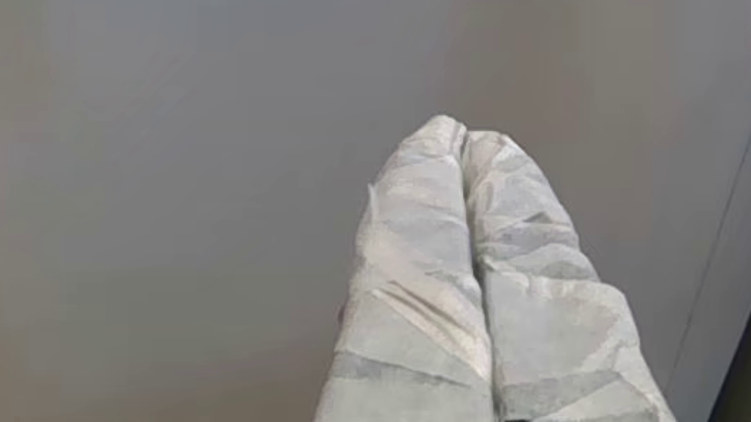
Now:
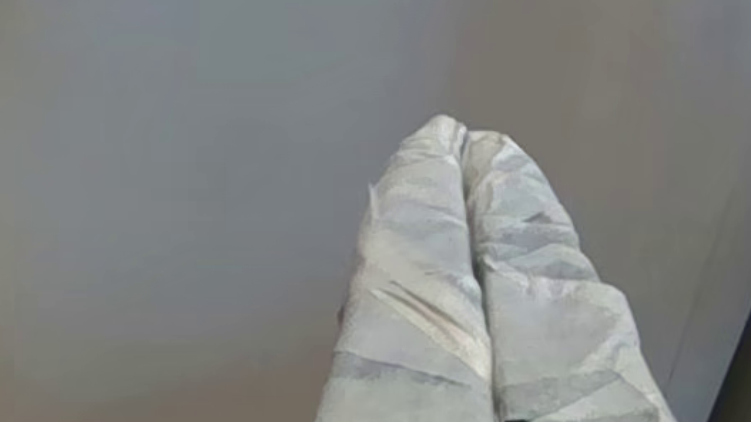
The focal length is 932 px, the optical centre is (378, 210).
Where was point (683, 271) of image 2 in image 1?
[746, 77]
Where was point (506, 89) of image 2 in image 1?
out of view
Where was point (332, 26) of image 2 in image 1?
out of view
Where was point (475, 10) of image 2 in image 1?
out of view
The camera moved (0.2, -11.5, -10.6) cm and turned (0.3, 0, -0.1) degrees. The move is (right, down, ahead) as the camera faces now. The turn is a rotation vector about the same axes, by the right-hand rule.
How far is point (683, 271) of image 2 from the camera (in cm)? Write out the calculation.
Same point in image 1: (746, 77)
Lens distortion: small
Corrected for the turn = (746, 77) rotated by (-0.3, 0, 0.1) degrees = (746, 83)
Shift in y = 83 - 271 = -188 px
Pixels from centre = 83 - 210 = -127 px
Depth = (focal length · move down - pixels from centre · move ahead) / shift = (932 · (-11.5) - (-127) · (-10.6)) / (-188) = (-10718 - 1346.2) / (-188) = -12064.2 / (-188) = 64.2 cm
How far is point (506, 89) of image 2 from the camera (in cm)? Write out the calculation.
Same point in image 1: out of view, so can't triangulate
Depth by eye ≈ 45.1 cm
